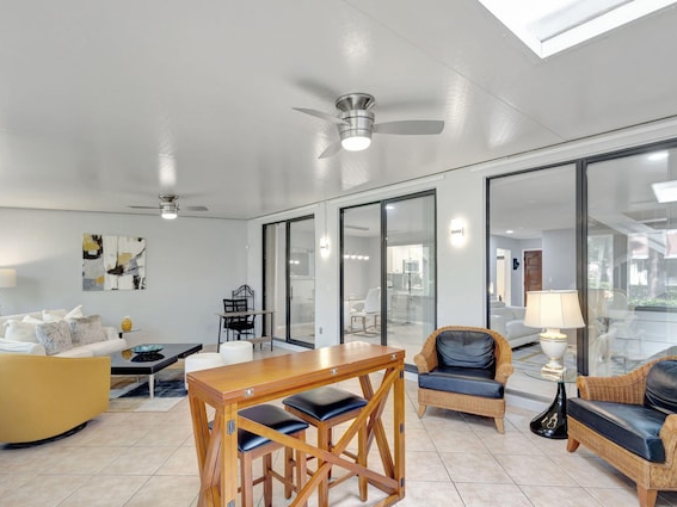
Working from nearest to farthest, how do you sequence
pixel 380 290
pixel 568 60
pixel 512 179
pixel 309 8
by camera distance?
pixel 309 8 → pixel 568 60 → pixel 512 179 → pixel 380 290

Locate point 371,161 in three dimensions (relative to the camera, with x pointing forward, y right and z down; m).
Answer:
(4.01, 0.35, -0.96)

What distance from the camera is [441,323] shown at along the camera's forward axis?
14.9 feet

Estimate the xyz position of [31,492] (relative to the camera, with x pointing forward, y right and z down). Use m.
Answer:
(2.47, -2.02, 1.57)

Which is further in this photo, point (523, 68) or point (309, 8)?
point (523, 68)

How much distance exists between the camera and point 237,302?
24.5ft

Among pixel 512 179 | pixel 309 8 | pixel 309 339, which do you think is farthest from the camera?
pixel 309 339

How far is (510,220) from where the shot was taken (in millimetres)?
5864

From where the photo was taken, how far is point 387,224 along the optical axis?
212 inches

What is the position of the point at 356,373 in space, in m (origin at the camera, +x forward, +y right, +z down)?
(2.15, 0.10, 0.68)

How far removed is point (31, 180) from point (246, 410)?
14.0ft

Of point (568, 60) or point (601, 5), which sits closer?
point (601, 5)

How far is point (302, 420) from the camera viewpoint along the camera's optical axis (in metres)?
2.12

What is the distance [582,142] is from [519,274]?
4.84 metres

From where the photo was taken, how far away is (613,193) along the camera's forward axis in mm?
3470

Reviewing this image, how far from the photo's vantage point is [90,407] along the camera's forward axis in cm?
345

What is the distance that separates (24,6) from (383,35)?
1.53 m

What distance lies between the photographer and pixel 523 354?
5.43 m

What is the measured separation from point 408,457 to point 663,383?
5.95 feet

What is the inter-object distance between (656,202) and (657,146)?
1.50 ft

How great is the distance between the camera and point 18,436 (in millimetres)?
3015

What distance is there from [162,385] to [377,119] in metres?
4.13

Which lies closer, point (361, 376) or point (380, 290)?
point (361, 376)
